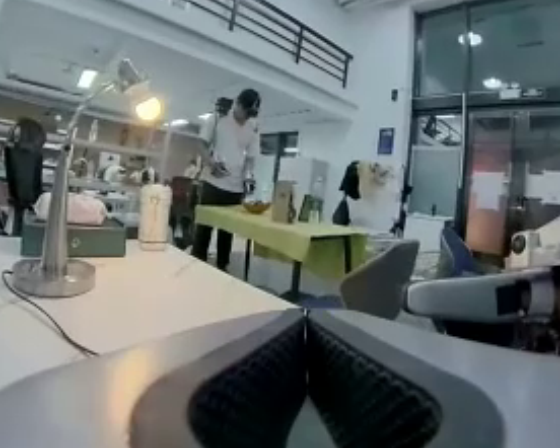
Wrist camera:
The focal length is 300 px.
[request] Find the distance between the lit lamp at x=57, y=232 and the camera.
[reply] Looks like 48 centimetres.
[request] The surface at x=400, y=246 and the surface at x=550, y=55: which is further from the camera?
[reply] I think the surface at x=550, y=55.
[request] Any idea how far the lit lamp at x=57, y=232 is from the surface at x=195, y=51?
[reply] About 322 centimetres.
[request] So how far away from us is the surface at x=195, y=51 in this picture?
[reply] It's roughly 300 centimetres from the lens.
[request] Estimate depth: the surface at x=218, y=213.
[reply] Close to 212 centimetres.
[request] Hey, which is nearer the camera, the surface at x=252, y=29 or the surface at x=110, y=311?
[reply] Closer: the surface at x=110, y=311
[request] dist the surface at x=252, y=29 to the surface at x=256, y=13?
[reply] The distance is about 24 centimetres.
